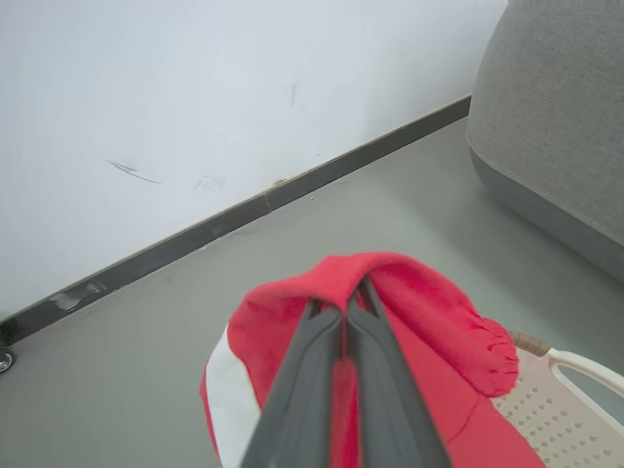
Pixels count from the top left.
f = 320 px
Is the surface at x=110, y=208 more distant from the camera than 1 meter?
1: No
2: Yes
=> 1
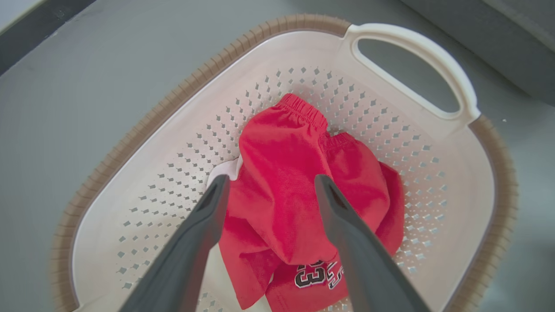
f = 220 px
Is the red garment at x=286, y=148 more distant from the camera than 0.3 meters?
1: No
2: Yes
=> 1
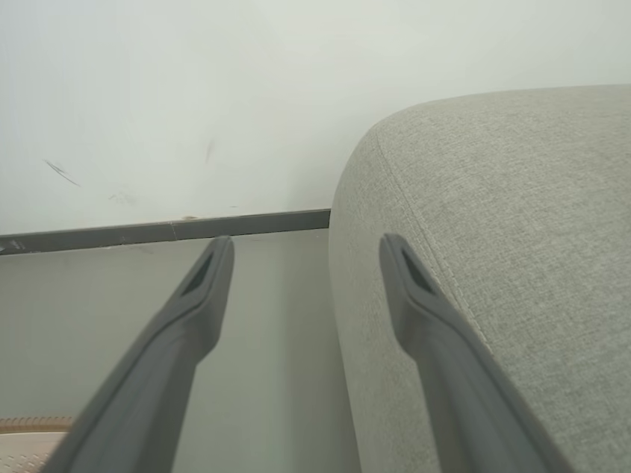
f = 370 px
Is the dark skirting board at x=145, y=233 more distant from the camera than 1 meter?
1: No
2: Yes
=> 1
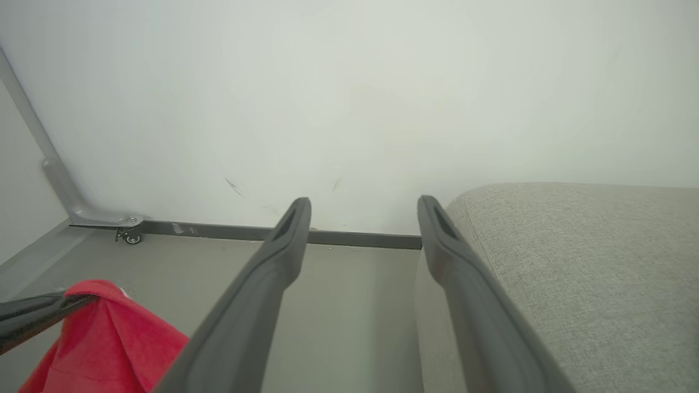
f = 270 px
Is the small caster at x=131, y=237 more distant from the camera than 1.5 meters?
1: No
2: Yes
=> 1
